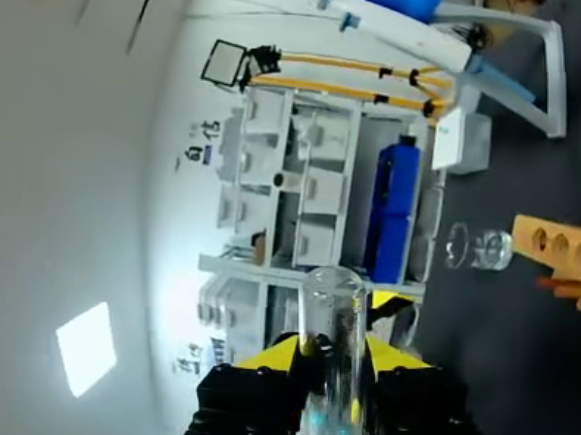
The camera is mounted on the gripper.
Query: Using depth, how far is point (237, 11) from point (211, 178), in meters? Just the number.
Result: 1.53
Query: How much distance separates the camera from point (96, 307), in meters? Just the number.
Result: 1.95
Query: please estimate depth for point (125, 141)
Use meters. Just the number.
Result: 2.19
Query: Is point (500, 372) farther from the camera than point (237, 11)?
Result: no
